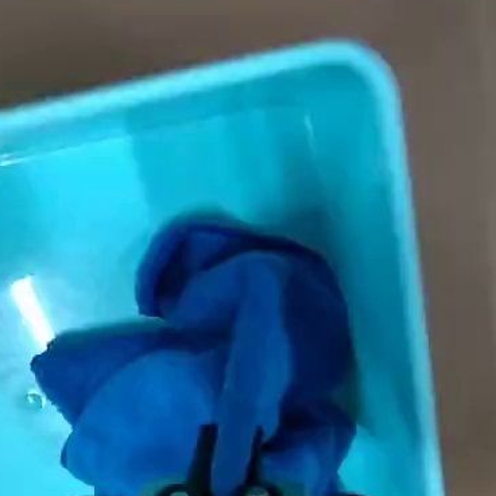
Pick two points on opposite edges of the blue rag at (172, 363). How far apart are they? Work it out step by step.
True size ≈ 13.6 cm
Edges: (31, 367), (349, 360)
Size in pixels = √((349 - 31)² + (367 - 360)²) = 318 px
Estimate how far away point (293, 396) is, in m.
0.187
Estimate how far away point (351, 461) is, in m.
0.256
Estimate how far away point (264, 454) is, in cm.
16.5
